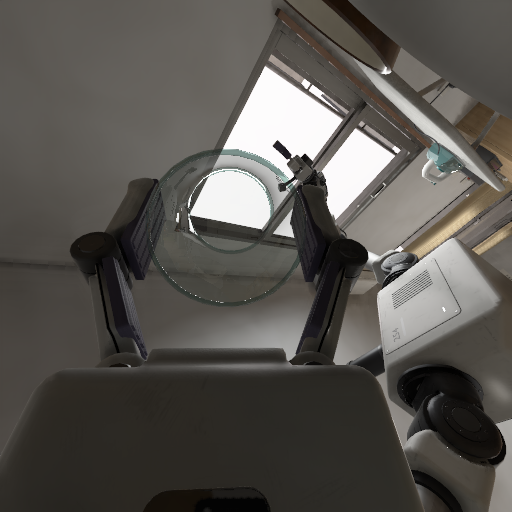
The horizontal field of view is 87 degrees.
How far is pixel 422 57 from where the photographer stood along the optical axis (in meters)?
0.154

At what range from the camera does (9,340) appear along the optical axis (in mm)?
1164

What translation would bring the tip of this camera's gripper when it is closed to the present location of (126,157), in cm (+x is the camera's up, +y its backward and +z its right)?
(41.2, -105.0, -55.6)

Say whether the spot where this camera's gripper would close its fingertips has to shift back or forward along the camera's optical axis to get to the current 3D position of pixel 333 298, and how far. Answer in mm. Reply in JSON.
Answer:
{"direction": "back", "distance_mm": 47}

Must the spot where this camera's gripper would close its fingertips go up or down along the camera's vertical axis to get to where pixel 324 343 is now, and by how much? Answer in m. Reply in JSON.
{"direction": "down", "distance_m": 0.048}

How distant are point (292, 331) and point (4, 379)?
1.682 m

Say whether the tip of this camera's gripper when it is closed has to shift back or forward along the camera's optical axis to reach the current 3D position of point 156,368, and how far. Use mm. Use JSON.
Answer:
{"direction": "back", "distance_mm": 78}

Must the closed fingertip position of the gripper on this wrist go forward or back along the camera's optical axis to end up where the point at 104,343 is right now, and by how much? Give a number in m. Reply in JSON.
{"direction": "back", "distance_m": 0.056}

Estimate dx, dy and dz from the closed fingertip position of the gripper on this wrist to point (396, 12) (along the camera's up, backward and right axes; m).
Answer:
(0.112, -0.013, 0.090)

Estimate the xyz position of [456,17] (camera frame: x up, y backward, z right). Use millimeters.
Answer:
(123, -139, 104)

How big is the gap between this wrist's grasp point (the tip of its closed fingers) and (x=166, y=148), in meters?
1.242

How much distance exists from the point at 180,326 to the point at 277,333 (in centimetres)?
75.5

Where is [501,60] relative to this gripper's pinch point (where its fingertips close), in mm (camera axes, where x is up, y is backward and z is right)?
(77, -1, 136)

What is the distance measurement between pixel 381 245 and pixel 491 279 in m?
2.490

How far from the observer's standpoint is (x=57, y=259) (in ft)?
4.822

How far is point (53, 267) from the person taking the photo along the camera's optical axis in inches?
58.17

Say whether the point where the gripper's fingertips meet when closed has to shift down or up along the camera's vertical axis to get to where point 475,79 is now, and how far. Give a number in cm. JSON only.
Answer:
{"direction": "up", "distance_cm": 7.3}

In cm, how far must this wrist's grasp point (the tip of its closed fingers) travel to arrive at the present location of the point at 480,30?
15.7

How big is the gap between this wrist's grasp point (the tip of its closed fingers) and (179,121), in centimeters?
119.7

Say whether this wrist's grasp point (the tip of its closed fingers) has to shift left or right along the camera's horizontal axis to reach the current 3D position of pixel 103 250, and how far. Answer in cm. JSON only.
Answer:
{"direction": "left", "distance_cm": 3.9}
